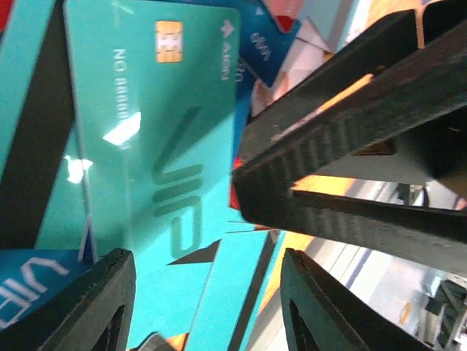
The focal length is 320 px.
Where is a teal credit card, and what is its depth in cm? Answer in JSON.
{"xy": [153, 63], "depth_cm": 8.7}
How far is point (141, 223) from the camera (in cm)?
10.1
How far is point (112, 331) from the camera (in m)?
0.082
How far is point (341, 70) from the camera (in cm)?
11.5
